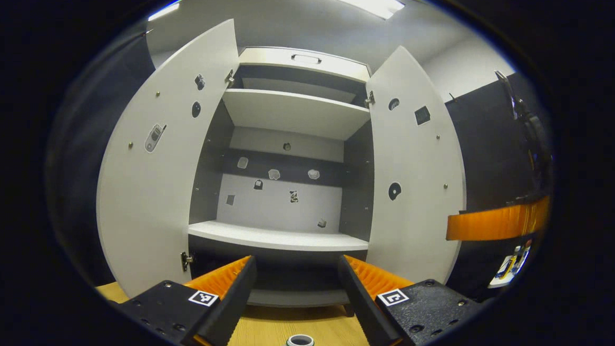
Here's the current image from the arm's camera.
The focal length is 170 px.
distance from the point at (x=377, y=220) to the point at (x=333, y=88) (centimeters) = 56.2
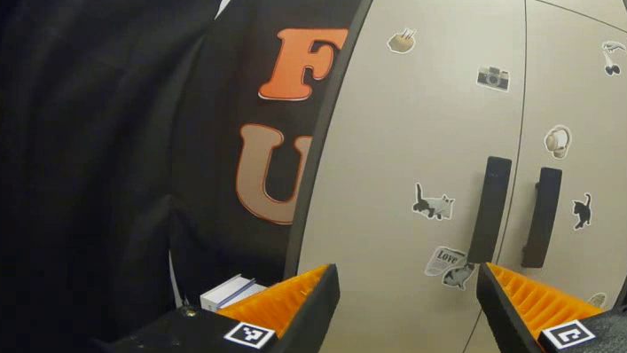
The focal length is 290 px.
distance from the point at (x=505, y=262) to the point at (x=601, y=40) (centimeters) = 45.0
